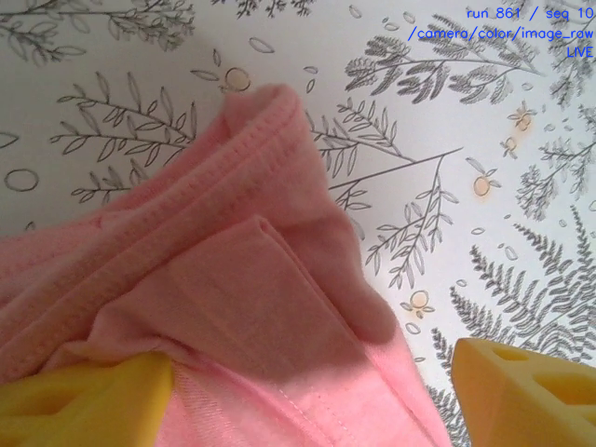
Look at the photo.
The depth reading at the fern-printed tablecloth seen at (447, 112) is 5.7in.
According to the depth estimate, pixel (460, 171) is 5.7in from the camera.
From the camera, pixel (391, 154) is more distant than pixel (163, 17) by 1.2in.
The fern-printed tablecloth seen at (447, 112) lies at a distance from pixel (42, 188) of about 5.5in.
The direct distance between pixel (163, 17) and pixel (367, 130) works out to 2.8in.
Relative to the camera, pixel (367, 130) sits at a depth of 5.0in.
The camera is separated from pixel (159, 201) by 3.5in.
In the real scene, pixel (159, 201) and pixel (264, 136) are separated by 1.3in, point to point.
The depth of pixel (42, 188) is 3.5in.
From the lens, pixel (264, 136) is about 3.9in away.
